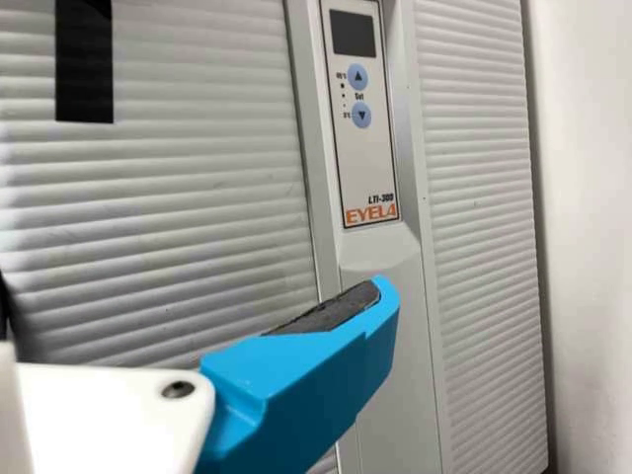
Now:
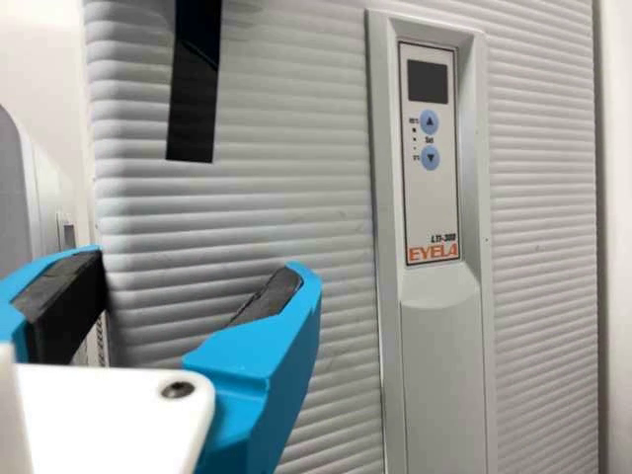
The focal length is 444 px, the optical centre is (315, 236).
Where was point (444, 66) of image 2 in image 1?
[370, 17]
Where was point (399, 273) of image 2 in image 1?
[336, 236]
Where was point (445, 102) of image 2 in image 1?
[373, 55]
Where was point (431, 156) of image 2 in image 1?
[362, 113]
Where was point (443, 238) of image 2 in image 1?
[381, 198]
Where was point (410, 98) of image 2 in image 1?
[335, 51]
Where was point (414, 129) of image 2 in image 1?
[342, 85]
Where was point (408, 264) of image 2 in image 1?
[345, 227]
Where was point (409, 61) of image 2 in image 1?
[331, 11]
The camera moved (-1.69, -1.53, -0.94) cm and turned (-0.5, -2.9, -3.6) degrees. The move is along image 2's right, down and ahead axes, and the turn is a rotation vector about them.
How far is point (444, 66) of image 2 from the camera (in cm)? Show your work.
Same point in image 1: (370, 17)
Lens distortion: small
Corrected for the turn = (370, 17) rotated by (0.5, 2.9, 3.6) degrees = (407, 15)
Parallax in y = 15 - 66 = -51 px
Pixels from centre = 15 - 236 = -221 px
Depth = (focal length · move down - pixels from centre · move ahead) / parallax = (444 · (-1.53) - (-221) · (-0.94)) / (-51) = (-679.32 - 207.74) / (-51) = -887.06 / (-51) = 17.4 cm
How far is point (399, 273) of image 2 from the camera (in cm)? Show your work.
Same point in image 1: (336, 236)
Lens distortion: small
Corrected for the turn = (336, 236) rotated by (0.5, 2.9, 3.6) degrees = (359, 234)
Parallax in x = 359 - 399 = -40 px
Pixels from centre = 359 - 315 = 44 px
Depth = (focal length · move right - pixels from centre · move ahead) / parallax = (444 · (-1.69) - 44 · (-0.94)) / (-40) = (-750.36 - (-41.36)) / (-40) = -709 / (-40) = 17.7 cm
